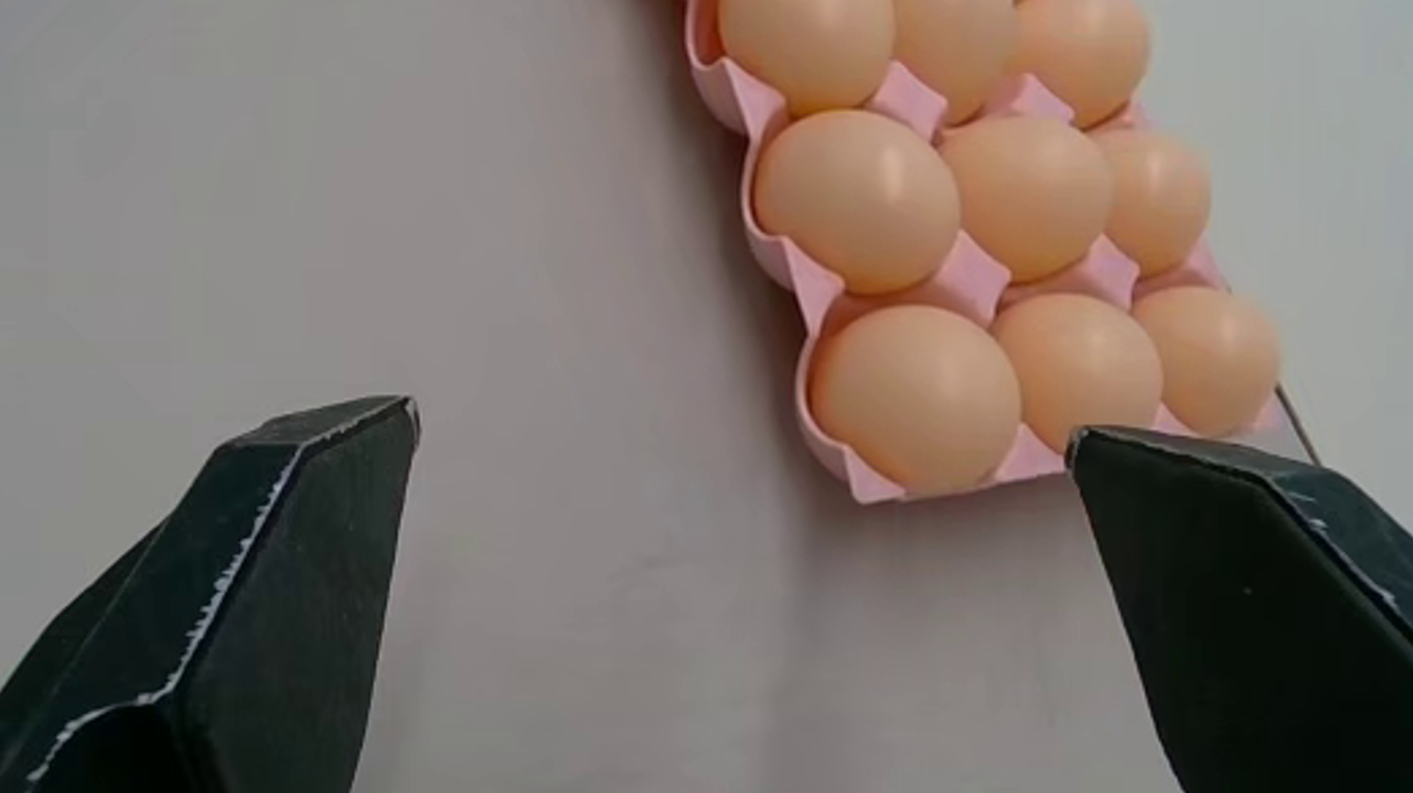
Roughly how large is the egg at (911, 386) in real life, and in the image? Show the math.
Actual size: about 4.0 cm
Edge pixels: (839, 333), (1002, 453)
Apparent size = sqrt((1002 - 839)^2 + (453 - 333)^2) = 202 px
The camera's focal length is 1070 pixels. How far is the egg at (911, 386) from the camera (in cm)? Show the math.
Distance = focal length * actual size / apparent size = 1070 * 4.0 / 202 = 21.2 cm
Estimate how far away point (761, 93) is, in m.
0.230
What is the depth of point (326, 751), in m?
0.076
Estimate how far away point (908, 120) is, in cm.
24.6
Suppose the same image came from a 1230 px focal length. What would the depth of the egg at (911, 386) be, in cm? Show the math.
Distance = focal length * actual size / apparent size = 1230 * 4.0 / 202 = 24.4 cm
